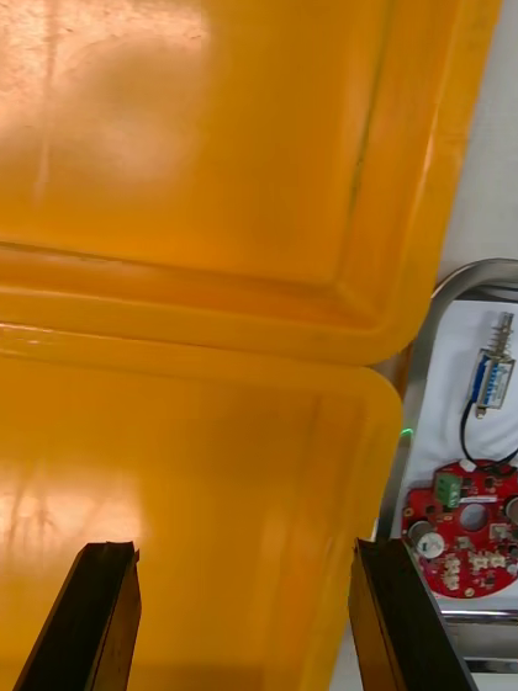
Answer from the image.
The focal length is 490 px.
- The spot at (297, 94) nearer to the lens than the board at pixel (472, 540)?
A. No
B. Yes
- B
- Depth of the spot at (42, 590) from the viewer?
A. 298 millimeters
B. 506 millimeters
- A
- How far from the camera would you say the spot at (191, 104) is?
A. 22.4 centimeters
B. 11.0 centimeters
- A
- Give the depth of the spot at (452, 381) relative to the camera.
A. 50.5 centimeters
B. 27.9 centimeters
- B
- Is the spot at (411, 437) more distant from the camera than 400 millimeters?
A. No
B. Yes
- A
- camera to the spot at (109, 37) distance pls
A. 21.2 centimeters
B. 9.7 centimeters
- A
